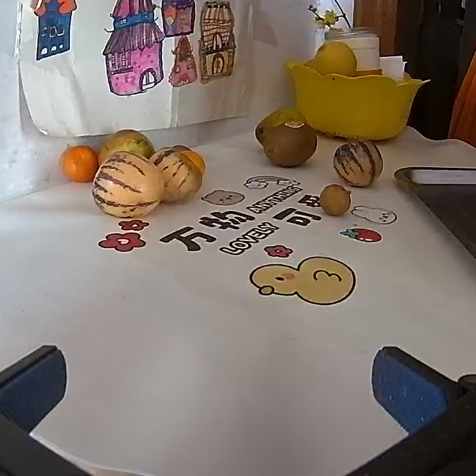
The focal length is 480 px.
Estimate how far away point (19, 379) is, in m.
0.10
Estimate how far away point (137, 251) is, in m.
0.31
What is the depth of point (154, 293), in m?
0.26
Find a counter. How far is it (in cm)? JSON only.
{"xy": [189, 355], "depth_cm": 21.5}
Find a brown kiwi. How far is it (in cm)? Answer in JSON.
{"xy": [289, 144], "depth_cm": 50.2}
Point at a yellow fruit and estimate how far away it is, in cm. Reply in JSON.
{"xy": [336, 57], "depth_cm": 58.6}
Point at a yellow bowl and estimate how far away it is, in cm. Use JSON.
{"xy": [351, 103], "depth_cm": 61.4}
